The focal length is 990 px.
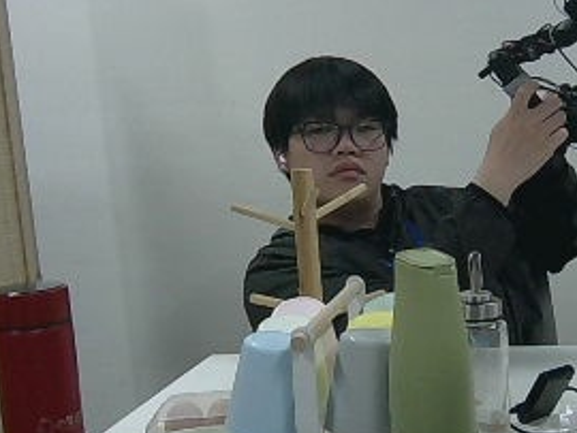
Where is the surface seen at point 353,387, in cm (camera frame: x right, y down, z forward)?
(5.3, 14.1, 81.5)

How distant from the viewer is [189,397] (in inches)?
41.09

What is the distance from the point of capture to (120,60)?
2738 millimetres

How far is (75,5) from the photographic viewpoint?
9.024 feet

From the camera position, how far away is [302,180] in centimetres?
108.3

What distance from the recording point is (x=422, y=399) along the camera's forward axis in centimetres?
76.7

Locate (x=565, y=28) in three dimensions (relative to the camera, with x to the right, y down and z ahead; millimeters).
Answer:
(363, -249, 1286)

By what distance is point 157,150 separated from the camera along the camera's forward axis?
2.745 m

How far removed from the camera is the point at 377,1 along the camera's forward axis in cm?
256.2

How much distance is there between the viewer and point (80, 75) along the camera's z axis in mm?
2769

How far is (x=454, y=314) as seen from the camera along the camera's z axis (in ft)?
2.521

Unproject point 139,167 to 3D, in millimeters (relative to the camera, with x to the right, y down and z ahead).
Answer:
(-393, -130, 2761)
